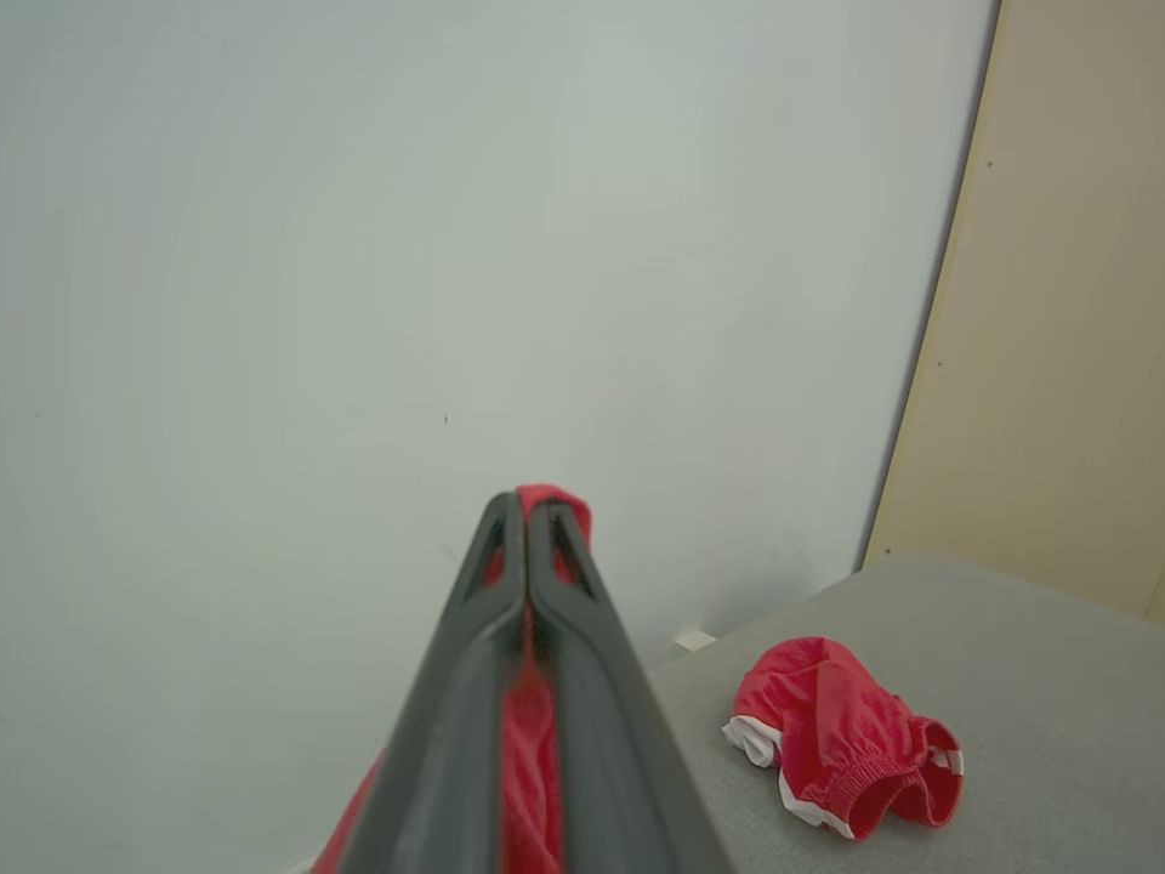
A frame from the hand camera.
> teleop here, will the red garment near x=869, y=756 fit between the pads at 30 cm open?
Yes.
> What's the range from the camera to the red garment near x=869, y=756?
43.5 cm.
